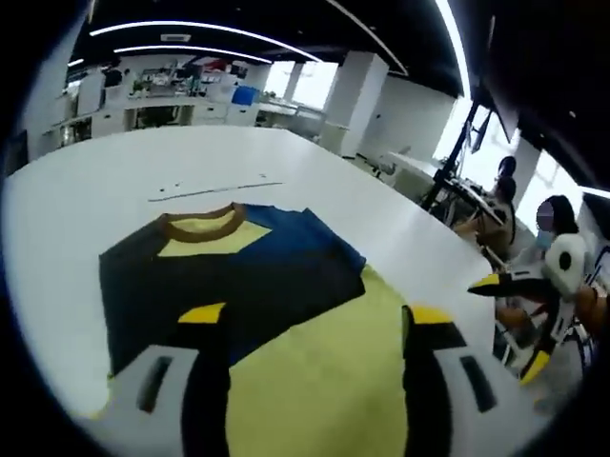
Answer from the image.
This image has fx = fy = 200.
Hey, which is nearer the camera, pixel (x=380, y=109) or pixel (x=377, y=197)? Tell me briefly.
Going with pixel (x=377, y=197).
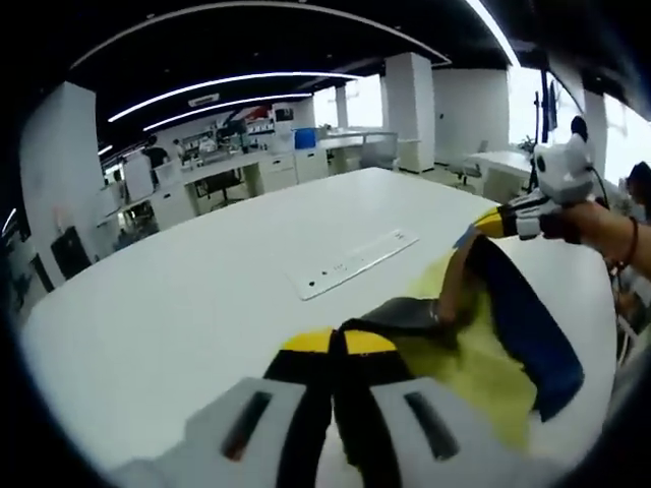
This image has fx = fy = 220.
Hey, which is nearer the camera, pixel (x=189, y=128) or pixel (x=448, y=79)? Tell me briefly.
Going with pixel (x=448, y=79).
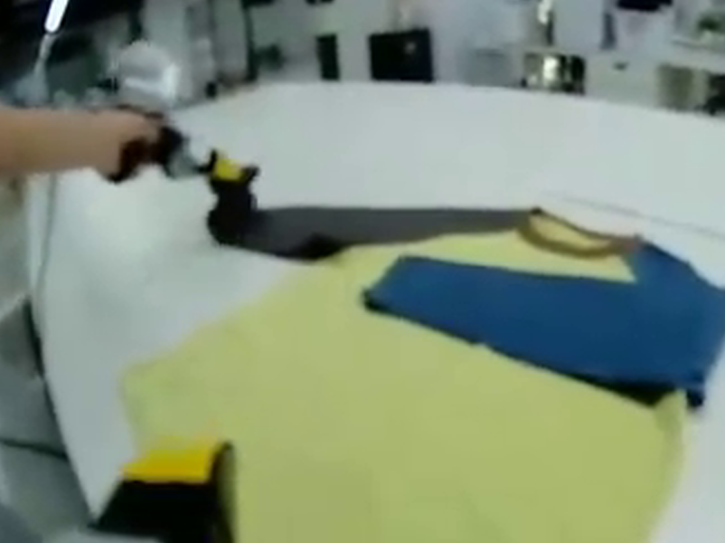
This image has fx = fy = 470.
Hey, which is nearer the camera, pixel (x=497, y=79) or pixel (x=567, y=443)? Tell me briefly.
Going with pixel (x=567, y=443).
